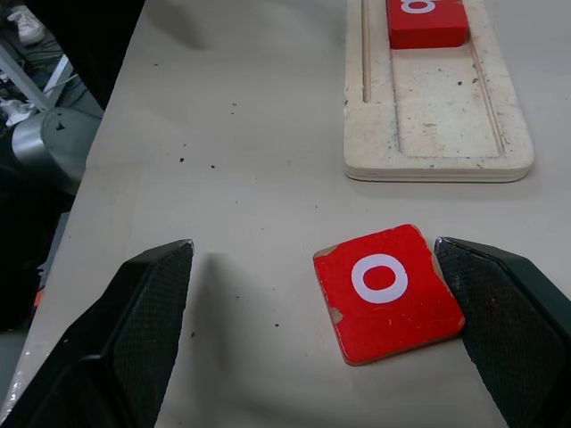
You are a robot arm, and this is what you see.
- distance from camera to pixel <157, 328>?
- roughly 2.9 in
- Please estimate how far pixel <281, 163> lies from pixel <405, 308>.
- roughly 2.6 in
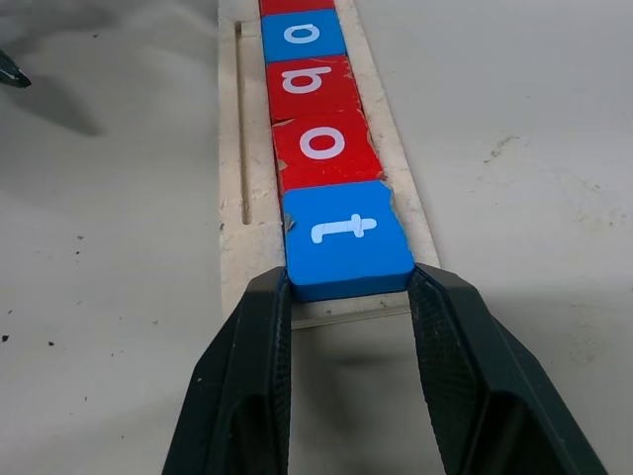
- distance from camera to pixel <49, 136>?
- roughly 5.8 in
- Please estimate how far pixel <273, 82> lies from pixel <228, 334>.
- roughly 4.0 in
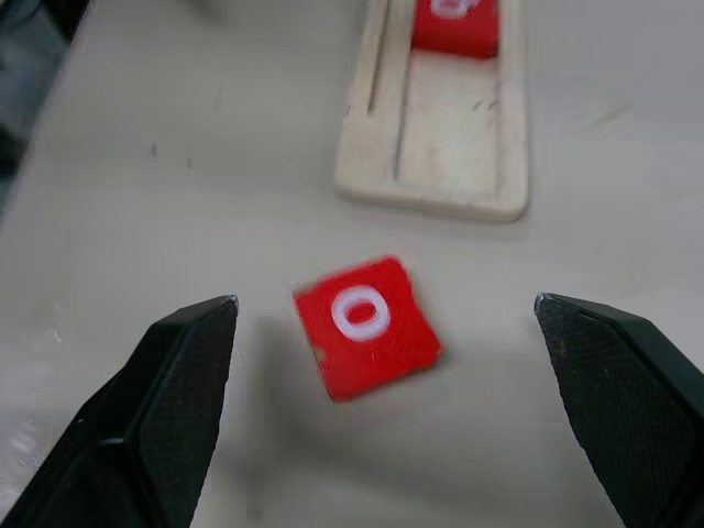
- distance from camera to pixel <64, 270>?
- roughly 4.8 in
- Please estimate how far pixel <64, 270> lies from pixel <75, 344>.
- roughly 0.9 in
